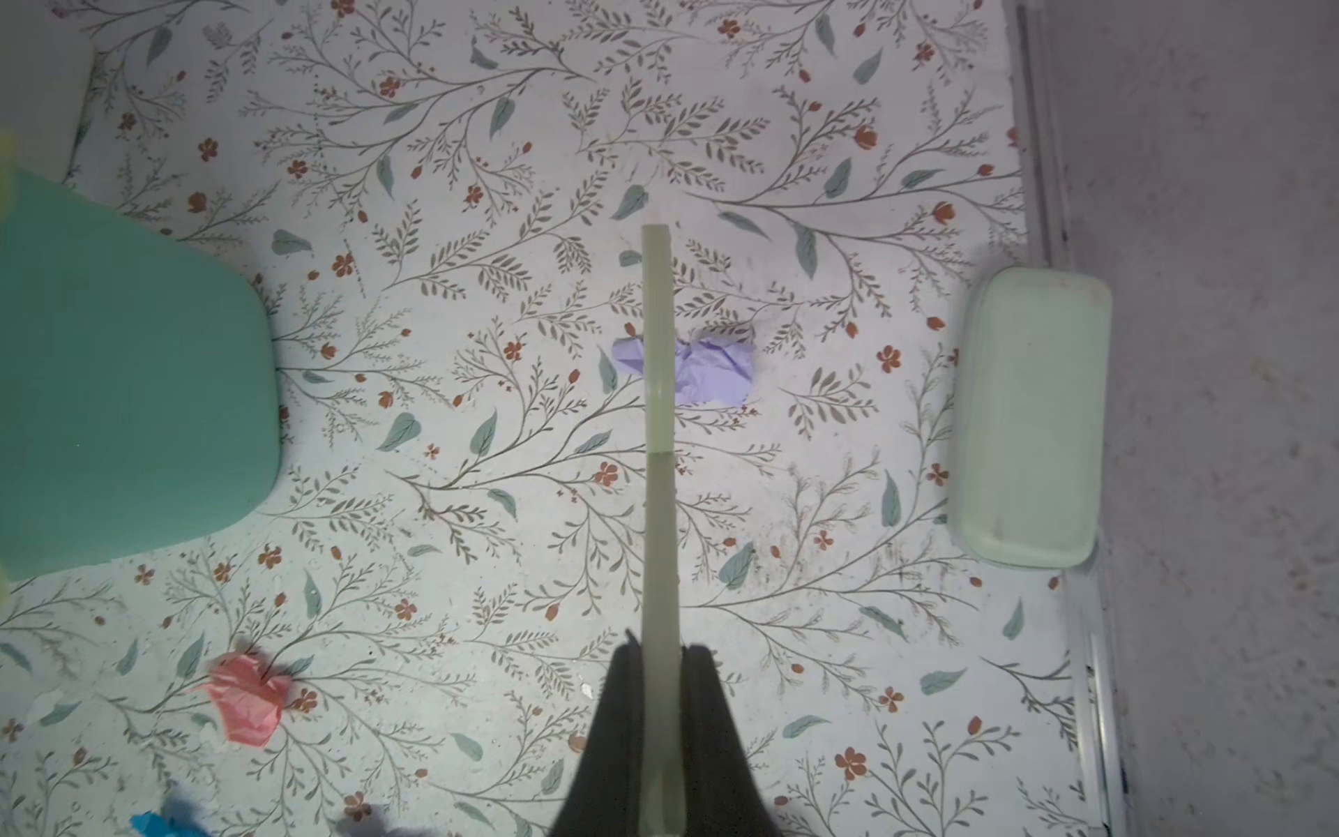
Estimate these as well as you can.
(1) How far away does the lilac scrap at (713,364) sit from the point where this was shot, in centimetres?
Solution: 30.9 centimetres
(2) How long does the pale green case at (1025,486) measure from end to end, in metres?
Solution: 0.166 metres
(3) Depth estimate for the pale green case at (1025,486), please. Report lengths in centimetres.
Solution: 26.9 centimetres
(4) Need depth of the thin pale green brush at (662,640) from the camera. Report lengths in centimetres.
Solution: 8.6 centimetres
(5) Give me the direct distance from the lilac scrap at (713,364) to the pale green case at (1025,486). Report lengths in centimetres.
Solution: 19.3 centimetres
